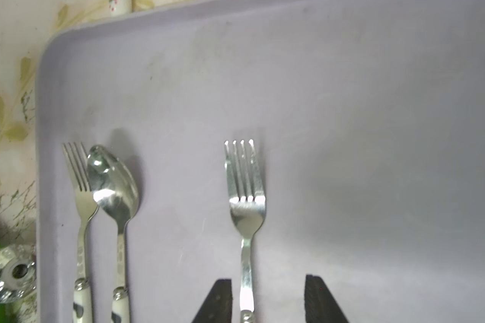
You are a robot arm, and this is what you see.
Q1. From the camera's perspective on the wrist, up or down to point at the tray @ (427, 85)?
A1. Up

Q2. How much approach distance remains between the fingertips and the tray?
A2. 7.1 cm

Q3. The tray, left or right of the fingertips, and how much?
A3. 8.3 cm to the right

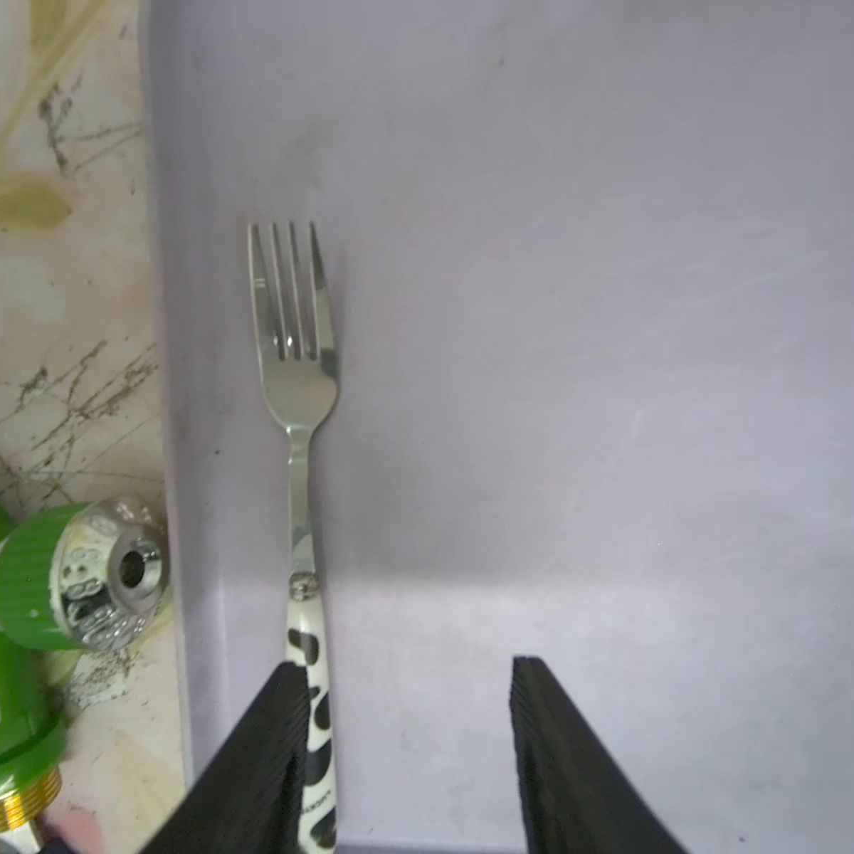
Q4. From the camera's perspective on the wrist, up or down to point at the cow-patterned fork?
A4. Up

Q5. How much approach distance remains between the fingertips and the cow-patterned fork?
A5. 7.1 cm

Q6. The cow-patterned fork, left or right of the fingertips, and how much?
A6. 3.3 cm to the left

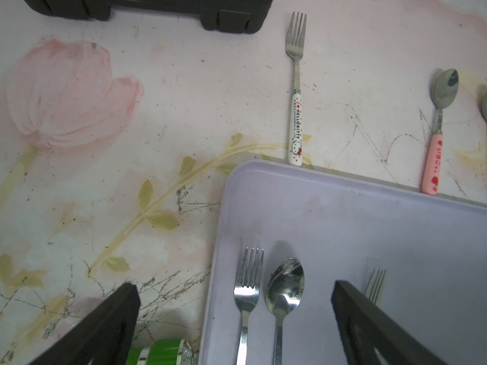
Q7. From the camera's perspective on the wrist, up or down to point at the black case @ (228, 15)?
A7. Up

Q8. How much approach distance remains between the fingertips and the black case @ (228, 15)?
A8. 19.8 cm

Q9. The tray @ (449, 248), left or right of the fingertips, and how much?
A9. 25.4 cm to the right

